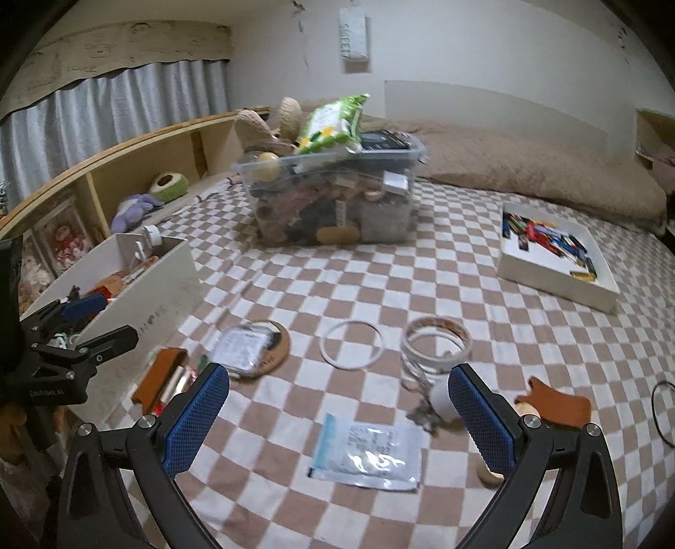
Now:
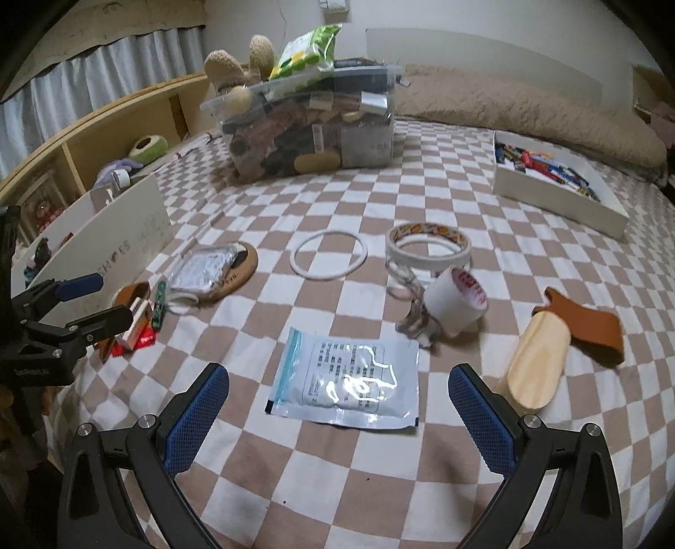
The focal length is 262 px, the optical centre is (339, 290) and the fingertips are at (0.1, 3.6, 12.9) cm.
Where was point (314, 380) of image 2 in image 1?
[345, 454]
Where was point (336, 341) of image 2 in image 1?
[361, 425]
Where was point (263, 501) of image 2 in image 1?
[306, 538]
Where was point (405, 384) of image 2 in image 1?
[411, 458]
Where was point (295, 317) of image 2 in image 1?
[328, 402]
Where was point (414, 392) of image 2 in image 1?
[418, 463]
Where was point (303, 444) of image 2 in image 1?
[336, 499]
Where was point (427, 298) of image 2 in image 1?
[431, 397]
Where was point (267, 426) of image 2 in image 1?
[308, 486]
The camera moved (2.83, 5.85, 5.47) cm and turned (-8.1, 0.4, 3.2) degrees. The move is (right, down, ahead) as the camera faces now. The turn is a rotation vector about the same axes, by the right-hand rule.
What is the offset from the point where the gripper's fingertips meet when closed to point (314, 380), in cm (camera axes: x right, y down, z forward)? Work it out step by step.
In image 1: (345, 454)
Lens distortion: too large to triangulate
Depth by eye ≈ 16.8 cm
Right of the camera ≈ -1.7 cm
Down from the camera ≈ 6.0 cm
Offset = (right, down, depth) − fingertips = (-1.7, 6.0, 16.8) − (0.1, 3.6, 12.9) = (-1.8, 2.4, 3.9) cm
Between the fingers? no
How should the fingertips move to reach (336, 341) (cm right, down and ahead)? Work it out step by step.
In image 1: (361, 425)
Lens distortion: too large to triangulate
Depth by eye ≈ 18.5 cm
Right of the camera = (x − centre x) × depth ÷ focal length = (336 − 339) × 18.5 ÷ 262 = -0.2 cm
Down from the camera = (y − centre y) × depth ÷ focal length = (341 − 290) × 18.5 ÷ 262 = 3.6 cm
Offset = (right, down, depth) − fingertips = (-0.2, 3.6, 18.5) − (0.1, 3.6, 12.9) = (-0.3, 0.0, 5.6) cm
Between the fingers? no
